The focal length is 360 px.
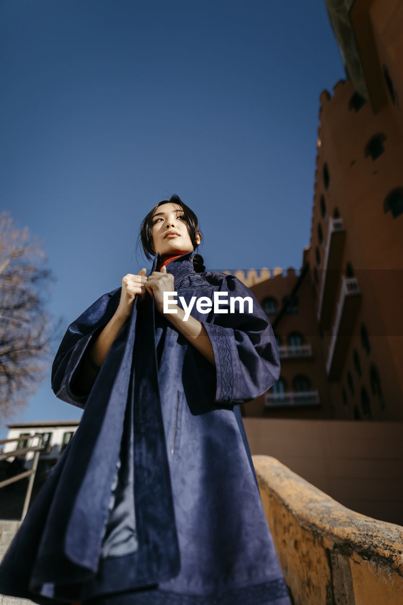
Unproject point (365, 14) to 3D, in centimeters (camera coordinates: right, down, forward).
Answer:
(488, -855, 1082)

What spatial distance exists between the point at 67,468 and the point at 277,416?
1994 centimetres

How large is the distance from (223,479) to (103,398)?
19.3 inches

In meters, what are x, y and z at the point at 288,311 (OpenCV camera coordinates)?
(5.50, 0.55, 23.05)

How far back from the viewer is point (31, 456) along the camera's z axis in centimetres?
1816

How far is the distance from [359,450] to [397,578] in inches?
396

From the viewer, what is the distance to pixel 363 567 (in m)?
1.48

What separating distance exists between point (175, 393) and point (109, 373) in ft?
0.86

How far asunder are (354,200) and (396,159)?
2.16m

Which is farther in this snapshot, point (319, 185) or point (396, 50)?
point (319, 185)

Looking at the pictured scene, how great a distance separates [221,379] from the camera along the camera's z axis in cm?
139

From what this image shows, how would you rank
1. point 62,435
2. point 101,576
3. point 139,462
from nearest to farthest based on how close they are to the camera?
point 101,576 → point 139,462 → point 62,435

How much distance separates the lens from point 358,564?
152 centimetres

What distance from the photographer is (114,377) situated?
1255mm

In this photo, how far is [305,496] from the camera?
2.57 meters

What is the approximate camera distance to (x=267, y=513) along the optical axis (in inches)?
127

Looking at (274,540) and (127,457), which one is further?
(274,540)

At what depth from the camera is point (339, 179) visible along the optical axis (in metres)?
15.3

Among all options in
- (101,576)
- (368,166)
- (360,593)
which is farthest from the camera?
(368,166)

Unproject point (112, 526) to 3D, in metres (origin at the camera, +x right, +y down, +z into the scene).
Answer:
(-0.25, 0.63, 1.02)

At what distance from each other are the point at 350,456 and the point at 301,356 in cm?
1124

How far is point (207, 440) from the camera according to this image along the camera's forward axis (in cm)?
133

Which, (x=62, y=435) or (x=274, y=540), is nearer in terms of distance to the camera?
(x=274, y=540)
